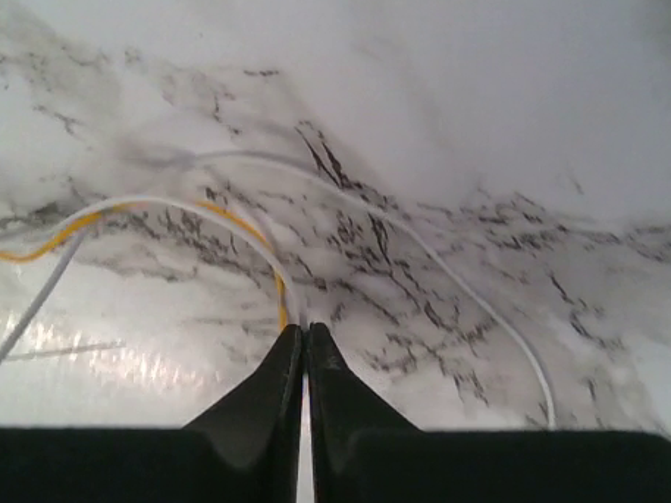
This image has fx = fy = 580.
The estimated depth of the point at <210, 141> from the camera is 14.6 centimeters.
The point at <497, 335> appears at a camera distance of 16.8 centimeters.
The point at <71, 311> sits 15.9 centimeters from the camera.
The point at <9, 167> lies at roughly 14.5 centimeters from the camera.
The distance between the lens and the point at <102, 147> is 14.5 centimeters.
